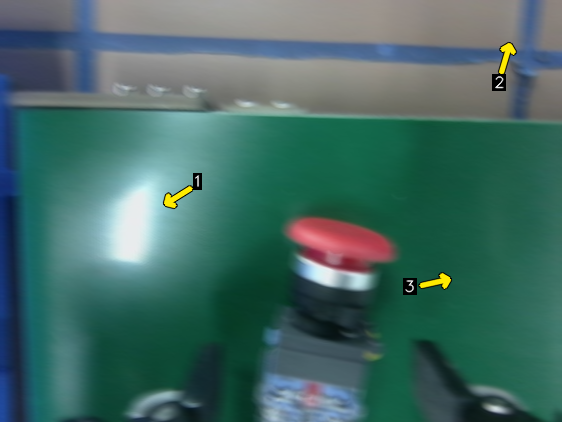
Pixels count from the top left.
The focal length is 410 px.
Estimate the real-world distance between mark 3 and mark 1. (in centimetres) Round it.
roughly 12cm
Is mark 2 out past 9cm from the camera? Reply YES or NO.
YES
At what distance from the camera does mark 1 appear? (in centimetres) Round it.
roughly 17cm
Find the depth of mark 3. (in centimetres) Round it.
roughly 17cm
